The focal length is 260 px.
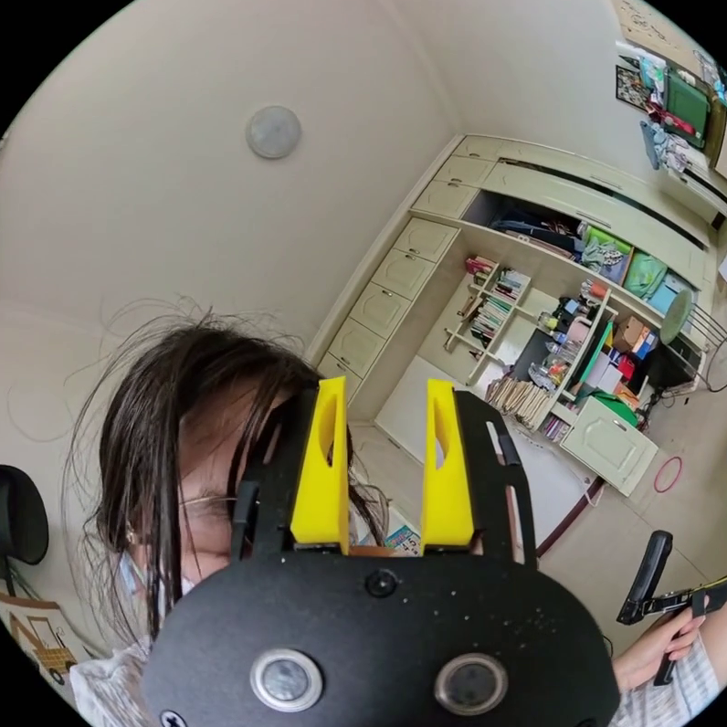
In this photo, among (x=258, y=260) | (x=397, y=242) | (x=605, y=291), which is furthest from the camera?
(x=397, y=242)

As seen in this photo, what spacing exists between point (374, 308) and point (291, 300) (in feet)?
2.756

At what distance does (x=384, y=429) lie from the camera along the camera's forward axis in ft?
9.785

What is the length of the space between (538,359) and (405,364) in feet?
4.656

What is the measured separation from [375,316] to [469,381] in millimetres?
1155

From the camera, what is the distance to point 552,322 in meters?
1.956

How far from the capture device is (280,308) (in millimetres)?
2454

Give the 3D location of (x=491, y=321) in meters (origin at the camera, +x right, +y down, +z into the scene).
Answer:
(1.269, -0.430, 2.349)

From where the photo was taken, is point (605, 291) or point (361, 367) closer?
point (605, 291)

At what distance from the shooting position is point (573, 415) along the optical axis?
4.893 feet

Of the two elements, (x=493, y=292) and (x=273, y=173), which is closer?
(x=273, y=173)

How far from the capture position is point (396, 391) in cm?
298.2

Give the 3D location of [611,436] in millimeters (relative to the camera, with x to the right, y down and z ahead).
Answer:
(1766, 488, 1247)

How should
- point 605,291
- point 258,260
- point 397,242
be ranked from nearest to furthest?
point 605,291 < point 258,260 < point 397,242

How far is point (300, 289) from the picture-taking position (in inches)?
97.55

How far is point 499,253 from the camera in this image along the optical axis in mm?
2222

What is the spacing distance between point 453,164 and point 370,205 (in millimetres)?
1104

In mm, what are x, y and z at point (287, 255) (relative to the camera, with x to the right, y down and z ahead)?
(-703, -990, 2205)

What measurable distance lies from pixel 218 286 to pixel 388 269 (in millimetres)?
1658

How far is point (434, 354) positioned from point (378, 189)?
1.873 m

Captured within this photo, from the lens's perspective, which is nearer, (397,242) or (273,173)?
(273,173)

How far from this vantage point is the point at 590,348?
1511mm

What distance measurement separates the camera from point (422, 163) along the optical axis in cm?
238.7
